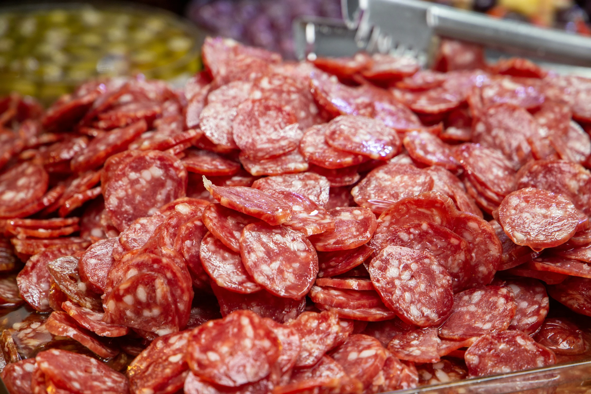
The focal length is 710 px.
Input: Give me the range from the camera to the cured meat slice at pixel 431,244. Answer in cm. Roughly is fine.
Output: 30 cm.
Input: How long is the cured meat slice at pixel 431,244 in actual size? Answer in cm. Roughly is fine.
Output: 4 cm.
